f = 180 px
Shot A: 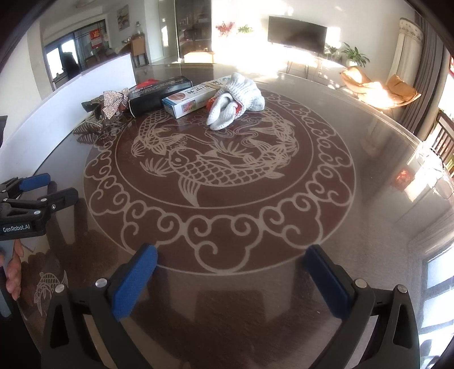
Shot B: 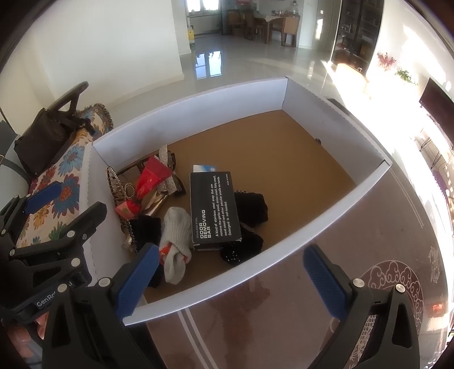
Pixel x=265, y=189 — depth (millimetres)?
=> 283
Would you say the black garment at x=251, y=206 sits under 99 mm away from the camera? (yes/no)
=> No.
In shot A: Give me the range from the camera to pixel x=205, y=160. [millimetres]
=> 163
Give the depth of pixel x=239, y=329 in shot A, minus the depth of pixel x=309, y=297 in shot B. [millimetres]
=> -119
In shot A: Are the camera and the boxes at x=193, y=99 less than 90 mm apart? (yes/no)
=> No.
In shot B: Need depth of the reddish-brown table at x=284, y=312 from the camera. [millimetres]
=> 193
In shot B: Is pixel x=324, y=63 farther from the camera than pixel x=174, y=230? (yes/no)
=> Yes.
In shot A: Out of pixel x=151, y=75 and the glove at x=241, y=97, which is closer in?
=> glove at x=241, y=97
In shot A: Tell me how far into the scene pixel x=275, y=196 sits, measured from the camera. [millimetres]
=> 138
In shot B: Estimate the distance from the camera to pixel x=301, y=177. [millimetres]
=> 293
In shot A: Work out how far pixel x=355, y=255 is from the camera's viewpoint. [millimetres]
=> 106
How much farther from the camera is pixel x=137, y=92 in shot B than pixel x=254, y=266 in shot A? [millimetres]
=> 1544
